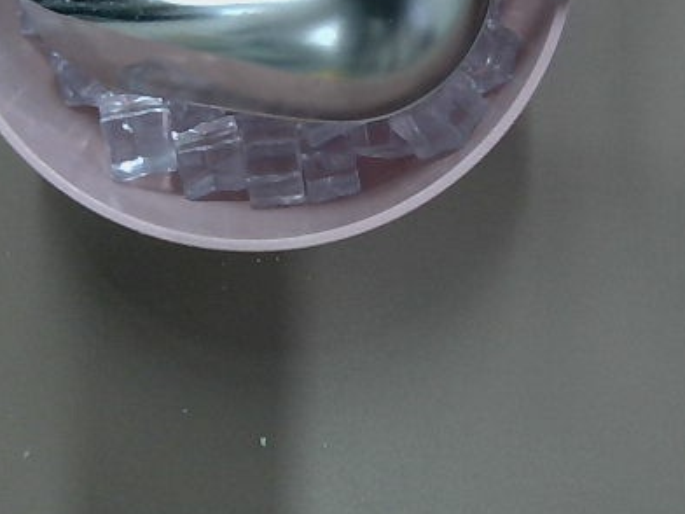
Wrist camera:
Q: Estimate the distance from the camera to point (603, 191). Give it in cm.
A: Along the camera's viewing axis, point (603, 191) is 33.8 centimeters out.
Q: please estimate depth for point (158, 137)
Give it in cm.
A: Point (158, 137) sits 28.2 centimeters from the camera.
Q: How far does point (339, 81) sit from point (603, 191), in cm?
A: Between point (603, 191) and point (339, 81), the distance is 15.0 centimeters.
Q: Checking: how far is point (402, 18) from my camera right now, in cm?
A: Looking through the camera, point (402, 18) is about 22.9 centimeters away.
Q: Is it the case that point (41, 28) is closer to the camera than point (140, 474)? Yes or no?
A: yes
Q: the depth at point (292, 112), in cm?
A: Measured from the camera, point (292, 112) is 25.8 centimeters away.
Q: How far off is point (339, 81) from whoever took this picture, in cm?
A: From the viewpoint of this photo, point (339, 81) is 24.1 centimeters away.
